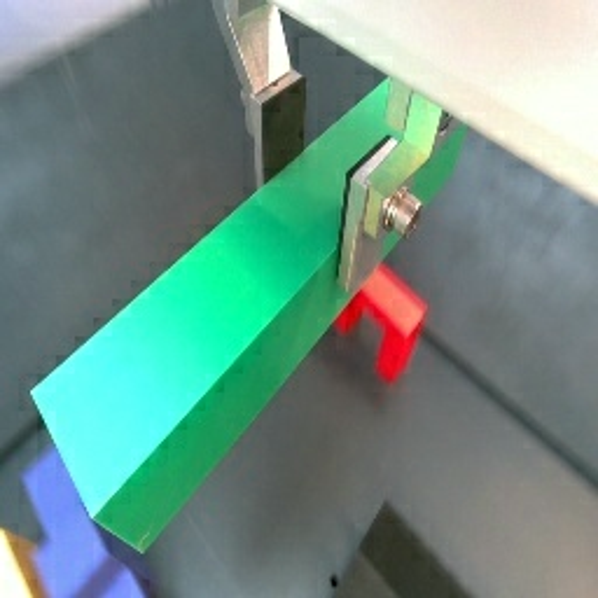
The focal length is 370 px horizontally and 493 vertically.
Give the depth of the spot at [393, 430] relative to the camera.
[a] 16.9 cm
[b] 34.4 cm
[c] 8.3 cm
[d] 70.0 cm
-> [b]
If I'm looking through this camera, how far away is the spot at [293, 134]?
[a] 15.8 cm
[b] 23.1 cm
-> [a]
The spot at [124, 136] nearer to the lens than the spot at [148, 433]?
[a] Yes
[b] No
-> [b]
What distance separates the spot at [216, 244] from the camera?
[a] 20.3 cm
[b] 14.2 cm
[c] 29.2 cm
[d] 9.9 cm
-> [b]
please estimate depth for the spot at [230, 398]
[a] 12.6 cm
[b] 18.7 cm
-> [a]
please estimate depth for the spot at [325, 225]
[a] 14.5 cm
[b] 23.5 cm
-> [a]
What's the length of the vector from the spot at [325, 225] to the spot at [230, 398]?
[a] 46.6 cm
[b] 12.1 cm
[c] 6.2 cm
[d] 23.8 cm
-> [c]
